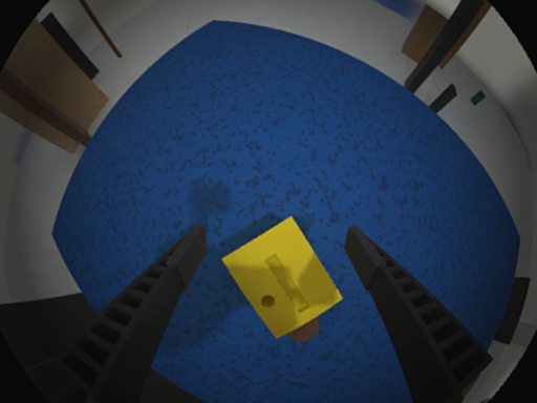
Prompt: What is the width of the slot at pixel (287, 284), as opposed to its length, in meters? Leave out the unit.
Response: 0.010

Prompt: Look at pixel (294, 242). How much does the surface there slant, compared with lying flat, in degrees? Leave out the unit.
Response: 0

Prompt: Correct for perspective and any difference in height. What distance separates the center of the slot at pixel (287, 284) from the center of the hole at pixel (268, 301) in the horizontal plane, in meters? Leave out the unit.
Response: 0.021

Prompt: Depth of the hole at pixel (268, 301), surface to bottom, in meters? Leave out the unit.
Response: 0.011

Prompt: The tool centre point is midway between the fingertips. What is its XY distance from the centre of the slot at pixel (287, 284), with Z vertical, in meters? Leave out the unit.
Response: 0.039

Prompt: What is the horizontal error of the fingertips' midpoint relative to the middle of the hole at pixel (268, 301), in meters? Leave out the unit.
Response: 0.052

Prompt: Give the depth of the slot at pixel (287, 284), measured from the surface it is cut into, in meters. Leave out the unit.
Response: 0.005

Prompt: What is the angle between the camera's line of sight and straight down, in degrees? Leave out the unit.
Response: 11

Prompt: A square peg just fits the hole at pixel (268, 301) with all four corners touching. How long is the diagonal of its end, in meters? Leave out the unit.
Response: 0.011

